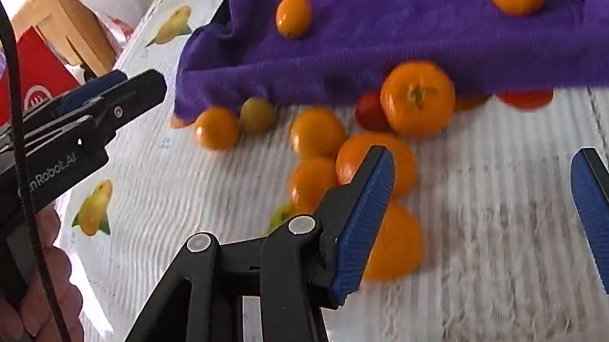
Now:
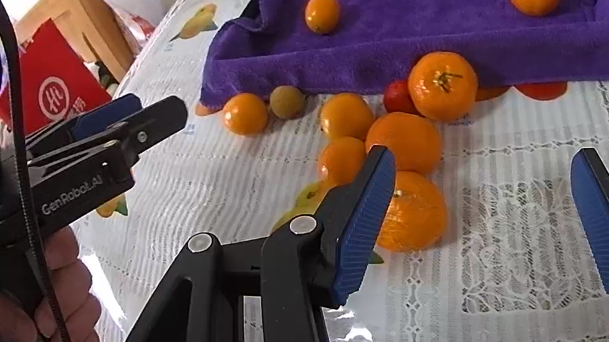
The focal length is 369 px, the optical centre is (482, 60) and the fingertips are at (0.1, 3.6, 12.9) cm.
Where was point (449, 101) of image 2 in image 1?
[423, 117]
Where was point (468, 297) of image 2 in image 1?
[449, 328]
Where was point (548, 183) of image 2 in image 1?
[533, 204]
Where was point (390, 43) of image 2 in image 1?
[362, 52]
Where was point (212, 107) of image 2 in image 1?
[185, 119]
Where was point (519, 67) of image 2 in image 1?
[501, 74]
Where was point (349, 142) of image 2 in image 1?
[319, 163]
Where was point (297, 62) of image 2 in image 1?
[266, 73]
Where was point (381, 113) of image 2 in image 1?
[353, 130]
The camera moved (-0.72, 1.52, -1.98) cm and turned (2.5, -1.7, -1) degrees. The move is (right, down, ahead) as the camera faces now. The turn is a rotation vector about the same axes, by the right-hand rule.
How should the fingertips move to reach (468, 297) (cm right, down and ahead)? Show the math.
Same point in image 1: (449, 328)
Lens distortion: too large to triangulate
Depth by eye: about 15.5 cm
Right of the camera: about -0.7 cm
Down from the camera: about 11.7 cm
From the fingertips = (right, down, depth) - fingertips = (-0.7, 11.7, 15.5) - (0.1, 3.6, 12.9) = (-0.8, 8.1, 2.6) cm
Is that point where the fingertips would close? no
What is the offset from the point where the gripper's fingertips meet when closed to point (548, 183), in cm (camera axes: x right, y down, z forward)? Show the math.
Same point in image 1: (533, 204)
Lens distortion: small
With the camera's turn undone = (533, 204) rotated by (-2.5, 1.7, 1) degrees = (543, 225)
Parallax in y = 225 - 183 = 42 px
Pixels from centre = 225 - 60 = 165 px
Depth = (focal length * move down - pixels from centre * move ahead) / parallax = (369 * 1.52 - 165 * (-1.98)) / 42 = (560.88 - (-326.7)) / 42 = 887.58 / 42 = 21.1 cm
Right of the camera: about 4.0 cm
Down from the camera: about 7.4 cm
From the fingertips = (right, down, depth) - fingertips = (4.0, 7.4, 21.1) - (0.1, 3.6, 12.9) = (3.9, 3.8, 8.2) cm
Is that point where the fingertips would close? no
